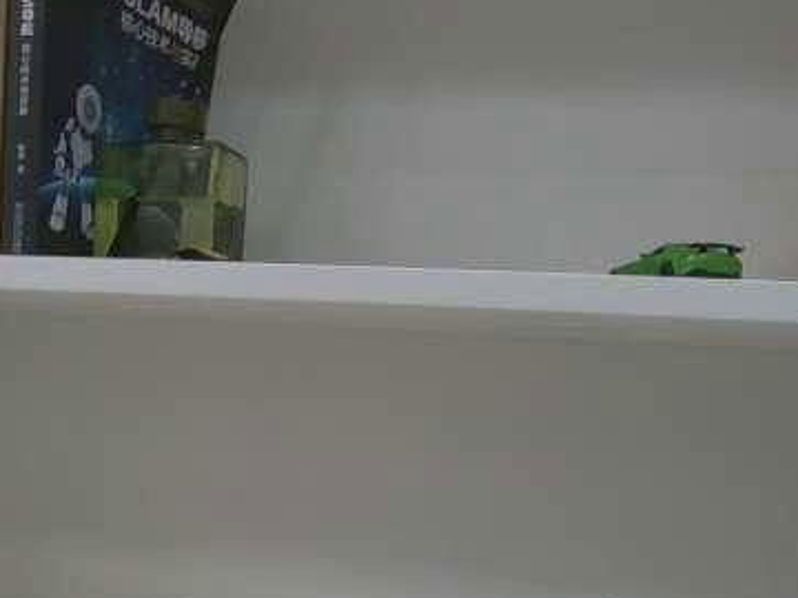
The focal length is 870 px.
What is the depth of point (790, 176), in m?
0.59
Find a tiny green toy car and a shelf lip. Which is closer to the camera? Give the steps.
Tiny green toy car: pixel (679, 260), depth ≈ 42.9 cm
Shelf lip: pixel (723, 311), depth ≈ 38.3 cm
Comparison: 38.3 < 42.9
Closer to the camera: shelf lip
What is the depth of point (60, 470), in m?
0.72
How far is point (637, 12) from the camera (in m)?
0.60
